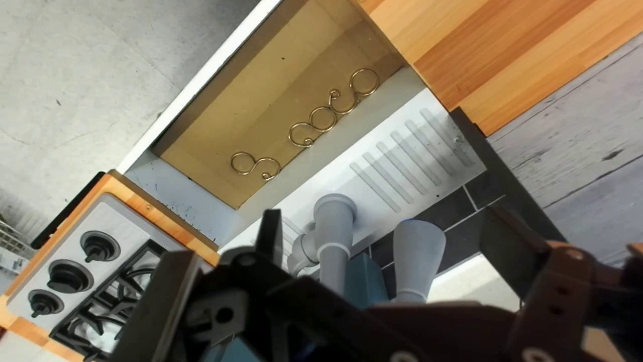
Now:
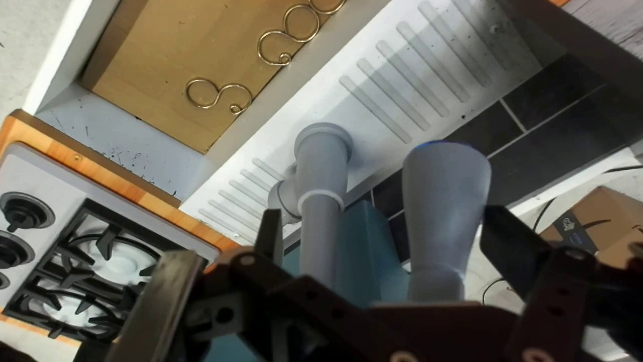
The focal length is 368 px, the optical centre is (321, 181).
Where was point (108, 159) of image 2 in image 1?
[170, 210]
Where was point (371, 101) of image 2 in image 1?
[372, 180]
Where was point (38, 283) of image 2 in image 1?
[89, 309]
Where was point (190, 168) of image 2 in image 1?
[225, 220]
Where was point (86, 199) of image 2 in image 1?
[149, 240]
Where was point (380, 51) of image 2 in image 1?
[378, 148]
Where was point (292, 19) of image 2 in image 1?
[316, 116]
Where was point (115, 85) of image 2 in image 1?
[178, 153]
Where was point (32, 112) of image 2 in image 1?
[122, 172]
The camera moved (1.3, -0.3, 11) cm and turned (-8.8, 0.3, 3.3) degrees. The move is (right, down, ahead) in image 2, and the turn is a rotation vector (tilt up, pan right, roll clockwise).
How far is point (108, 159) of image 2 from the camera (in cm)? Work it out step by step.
Same point in image 1: (170, 210)
Lens distortion: small
Without the rotation = (170, 210) rotated by (8.8, -0.3, -3.3) degrees = (168, 162)
Disparity in x = 168 - 108 = 60 px
Pixels from centre = 168 - 321 = -153 px
Depth = (focal length · move right - pixels from centre · move ahead) / disparity = (368 · 1.3 - (-153) · 11) / 60 = (478.4 - (-1683)) / 60 = 2161.4 / 60 = 36.0 cm
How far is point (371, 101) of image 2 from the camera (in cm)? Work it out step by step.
Same point in image 1: (372, 180)
Lens distortion: small
Without the rotation = (372, 180) rotated by (8.8, -0.3, -3.3) degrees = (369, 120)
Disparity in y = 120 - 101 = 19 px
Pixels from centre = 120 - 181 = -61 px
Depth = (focal length · move down - pixels from centre · move ahead) / disparity = (368 · (-0.3) - (-61) · 11) / 19 = (-110.4 - (-671)) / 19 = 560.6 / 19 = 29.5 cm
